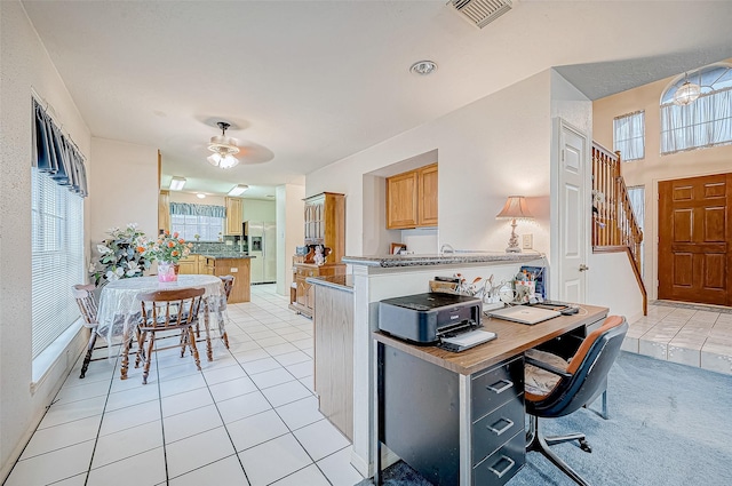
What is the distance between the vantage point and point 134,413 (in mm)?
2168

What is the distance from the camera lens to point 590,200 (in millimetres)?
3018

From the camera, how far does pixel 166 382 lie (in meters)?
2.66

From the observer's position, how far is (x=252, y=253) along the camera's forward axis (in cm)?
918

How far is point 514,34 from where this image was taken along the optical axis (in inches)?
84.1

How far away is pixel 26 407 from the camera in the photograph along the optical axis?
1.87m

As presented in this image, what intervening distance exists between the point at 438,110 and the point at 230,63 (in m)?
2.09

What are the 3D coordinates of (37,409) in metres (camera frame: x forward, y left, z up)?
(2.02, 2.19, -1.11)

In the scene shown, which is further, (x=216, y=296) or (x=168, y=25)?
(x=216, y=296)

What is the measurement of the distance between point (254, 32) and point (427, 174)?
2797mm

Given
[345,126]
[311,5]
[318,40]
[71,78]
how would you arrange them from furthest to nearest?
[345,126] → [71,78] → [318,40] → [311,5]

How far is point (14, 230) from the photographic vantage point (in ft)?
5.74

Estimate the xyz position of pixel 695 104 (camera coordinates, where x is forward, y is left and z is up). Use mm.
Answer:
(4625, -5023, 2107)

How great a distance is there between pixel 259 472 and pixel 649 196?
662 centimetres

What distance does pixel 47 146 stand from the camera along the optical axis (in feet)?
6.96

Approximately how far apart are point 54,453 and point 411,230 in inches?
174

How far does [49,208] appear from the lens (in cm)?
269

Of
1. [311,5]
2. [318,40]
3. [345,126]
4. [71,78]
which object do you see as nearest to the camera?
[311,5]

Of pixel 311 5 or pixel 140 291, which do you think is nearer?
pixel 311 5

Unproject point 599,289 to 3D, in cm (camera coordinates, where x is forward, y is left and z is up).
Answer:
(316, -243, -49)

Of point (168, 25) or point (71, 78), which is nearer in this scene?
point (168, 25)

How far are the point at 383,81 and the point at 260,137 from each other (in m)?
2.10

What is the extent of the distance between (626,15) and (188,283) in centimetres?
432
